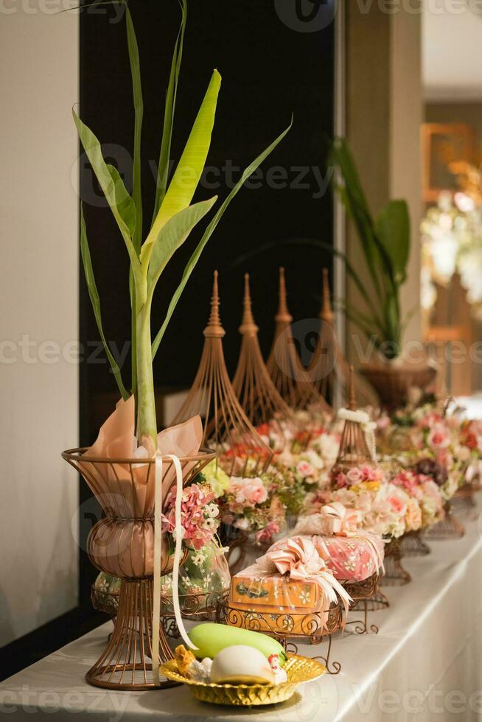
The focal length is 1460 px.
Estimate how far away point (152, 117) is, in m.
3.198
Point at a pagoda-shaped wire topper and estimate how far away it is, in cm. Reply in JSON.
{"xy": [223, 407], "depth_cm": 275.0}
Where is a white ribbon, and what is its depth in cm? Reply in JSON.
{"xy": [159, 561], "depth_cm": 209.2}
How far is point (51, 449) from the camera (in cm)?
254.8
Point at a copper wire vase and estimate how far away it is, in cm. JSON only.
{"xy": [128, 559], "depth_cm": 211.8}
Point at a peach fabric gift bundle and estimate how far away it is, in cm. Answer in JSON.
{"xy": [131, 489], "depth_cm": 212.8}
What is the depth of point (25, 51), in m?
2.468
